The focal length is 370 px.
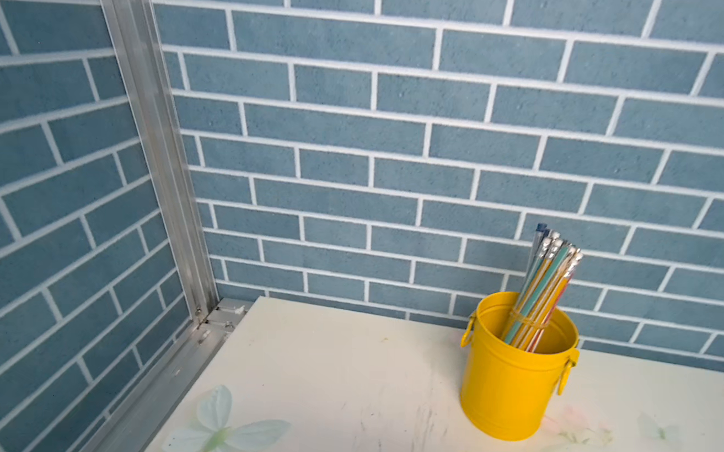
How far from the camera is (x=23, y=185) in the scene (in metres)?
0.348

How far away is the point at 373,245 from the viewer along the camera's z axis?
0.505m

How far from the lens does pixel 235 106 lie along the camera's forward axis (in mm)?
478

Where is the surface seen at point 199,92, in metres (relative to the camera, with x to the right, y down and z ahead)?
(-0.188, -0.143, 0.481)

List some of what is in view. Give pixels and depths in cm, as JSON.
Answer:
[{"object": "back wall", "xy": [505, 96], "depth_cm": 40.0}, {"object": "counter", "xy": [333, 372], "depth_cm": 43.7}]

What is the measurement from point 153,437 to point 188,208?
27.1 cm

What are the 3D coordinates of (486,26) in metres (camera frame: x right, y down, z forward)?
(0.125, -0.180, 0.383)

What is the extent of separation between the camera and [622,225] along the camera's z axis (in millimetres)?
415

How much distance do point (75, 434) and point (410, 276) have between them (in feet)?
1.342

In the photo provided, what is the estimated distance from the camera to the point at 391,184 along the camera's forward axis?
0.467 m

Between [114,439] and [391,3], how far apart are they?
49.7cm

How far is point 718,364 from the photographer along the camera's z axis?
44.4 cm

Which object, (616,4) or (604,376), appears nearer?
(616,4)

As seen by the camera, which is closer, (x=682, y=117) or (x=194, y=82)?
(x=682, y=117)

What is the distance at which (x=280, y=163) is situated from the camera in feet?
1.613

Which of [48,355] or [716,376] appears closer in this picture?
[48,355]

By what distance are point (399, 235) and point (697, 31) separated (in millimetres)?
349

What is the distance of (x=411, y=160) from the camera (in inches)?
17.68
